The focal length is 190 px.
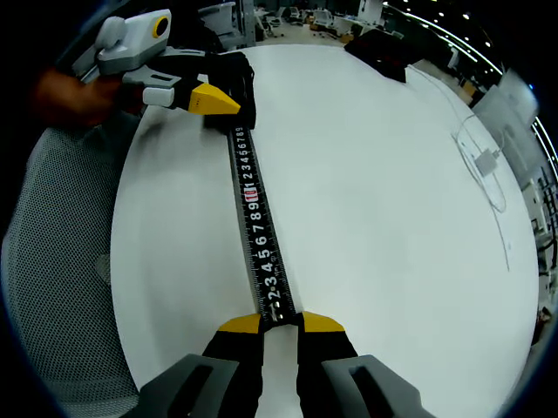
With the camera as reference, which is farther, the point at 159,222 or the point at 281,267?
the point at 159,222

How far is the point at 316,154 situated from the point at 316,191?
0.045 meters

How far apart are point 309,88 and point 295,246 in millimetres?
249

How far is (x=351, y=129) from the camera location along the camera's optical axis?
19.3 centimetres

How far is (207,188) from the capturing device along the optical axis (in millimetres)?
168

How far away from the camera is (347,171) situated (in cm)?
16.9

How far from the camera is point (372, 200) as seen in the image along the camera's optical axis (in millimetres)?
157

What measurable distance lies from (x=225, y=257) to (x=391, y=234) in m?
0.145

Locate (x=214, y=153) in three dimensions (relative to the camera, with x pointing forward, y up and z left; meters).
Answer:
(0.185, 0.073, 0.073)

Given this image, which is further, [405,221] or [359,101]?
[359,101]

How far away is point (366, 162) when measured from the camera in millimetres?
172

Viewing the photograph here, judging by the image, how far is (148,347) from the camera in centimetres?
11.0

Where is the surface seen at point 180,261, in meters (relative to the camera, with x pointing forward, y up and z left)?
(0.142, -0.037, 0.088)

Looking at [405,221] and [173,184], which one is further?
[173,184]

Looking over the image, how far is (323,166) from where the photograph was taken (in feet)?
0.566

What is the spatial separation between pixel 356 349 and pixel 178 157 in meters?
0.267

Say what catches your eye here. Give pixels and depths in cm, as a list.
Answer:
- blade (257, 219): 13.7 cm
- case (234, 77): 14.5 cm

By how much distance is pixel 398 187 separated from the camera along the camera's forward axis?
0.162m
